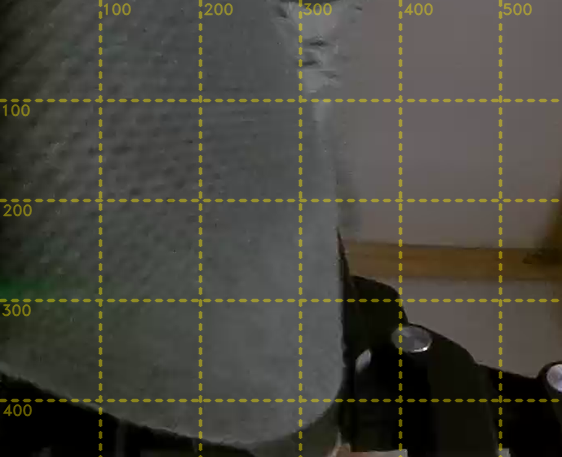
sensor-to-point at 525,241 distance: 1.72 meters
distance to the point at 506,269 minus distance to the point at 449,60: 0.38 meters
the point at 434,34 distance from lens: 1.29 meters
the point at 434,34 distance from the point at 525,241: 0.88 meters
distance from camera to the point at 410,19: 1.27 meters
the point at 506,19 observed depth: 1.21 meters
